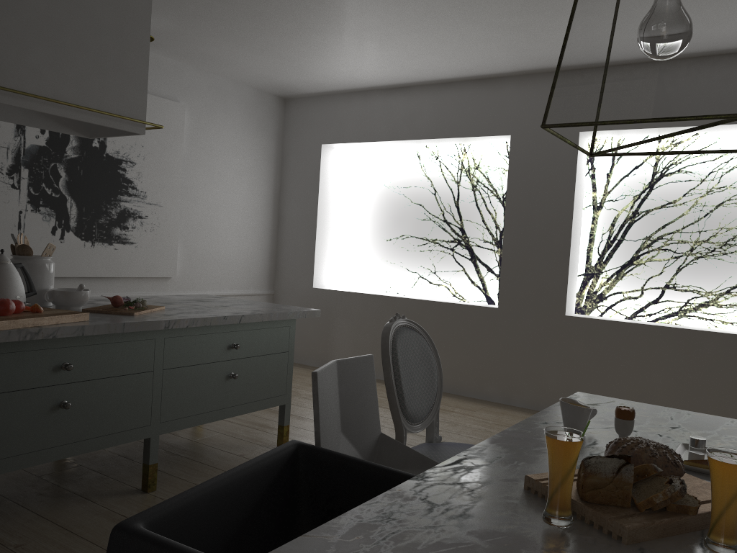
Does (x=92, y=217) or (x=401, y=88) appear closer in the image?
(x=92, y=217)

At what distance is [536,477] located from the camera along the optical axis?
128 centimetres

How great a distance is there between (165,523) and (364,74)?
4253 millimetres

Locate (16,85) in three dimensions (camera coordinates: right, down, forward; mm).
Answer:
(-1274, -692, 2312)

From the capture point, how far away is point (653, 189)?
4.47 meters

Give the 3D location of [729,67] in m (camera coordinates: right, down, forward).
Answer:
(0.52, -0.30, 0.92)

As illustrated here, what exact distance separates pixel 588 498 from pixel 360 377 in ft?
2.61

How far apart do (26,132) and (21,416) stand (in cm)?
238

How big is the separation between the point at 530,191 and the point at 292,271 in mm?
2283

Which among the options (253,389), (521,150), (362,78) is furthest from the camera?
(362,78)

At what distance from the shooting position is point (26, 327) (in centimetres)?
206

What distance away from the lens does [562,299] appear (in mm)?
4415

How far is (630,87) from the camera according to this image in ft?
3.27

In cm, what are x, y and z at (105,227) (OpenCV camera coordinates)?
(-180, -33, 437)

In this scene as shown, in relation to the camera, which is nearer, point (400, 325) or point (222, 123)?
point (400, 325)

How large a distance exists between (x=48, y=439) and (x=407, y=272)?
3.70 m

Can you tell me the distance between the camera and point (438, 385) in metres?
2.32

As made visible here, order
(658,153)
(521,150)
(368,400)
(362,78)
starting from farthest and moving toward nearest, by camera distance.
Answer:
1. (362,78)
2. (521,150)
3. (368,400)
4. (658,153)

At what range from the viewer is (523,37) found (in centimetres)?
381

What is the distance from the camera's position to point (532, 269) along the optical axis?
4.53 meters

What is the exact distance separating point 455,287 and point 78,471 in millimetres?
3313

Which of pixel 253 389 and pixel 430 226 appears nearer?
pixel 253 389

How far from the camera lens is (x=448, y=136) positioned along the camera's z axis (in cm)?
491
